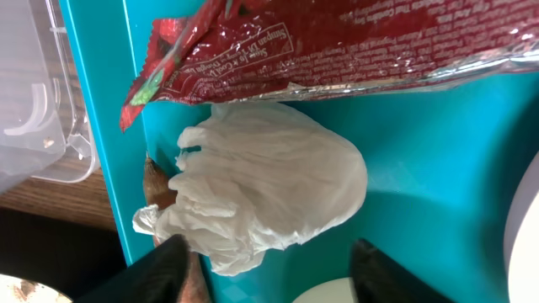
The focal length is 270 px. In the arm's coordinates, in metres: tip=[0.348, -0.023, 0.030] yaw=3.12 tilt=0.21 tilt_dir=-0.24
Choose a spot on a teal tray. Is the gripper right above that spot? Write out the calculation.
Teal tray: at (448, 142)
Going straight down, the gripper lands at: (268, 249)
Gap right in the picture ≈ 0.060 m
Gap up in the picture ≈ 0.033 m
Picture right, in the arm's axes = (cos(yaw), sin(yaw)) = (cos(3.12), sin(3.12)) = (-1.000, 0.022)
Picture up, in the arm's axes = (-sin(yaw), cos(yaw)) = (-0.022, -1.000)
Move = gap right × picture right + gap up × picture up = 0.060 × (-1.000, 0.022) + 0.033 × (-0.022, -1.000) = (-0.061, -0.032) m
Target = tip + move = (0.348, -0.023) + (-0.061, -0.032) = (0.287, -0.055) m
Length of the move = √((-0.061)² + (-0.032)²) = 0.069 m
Lined up (within 0.02 m)? 0.069 ≥ 0.02, so no
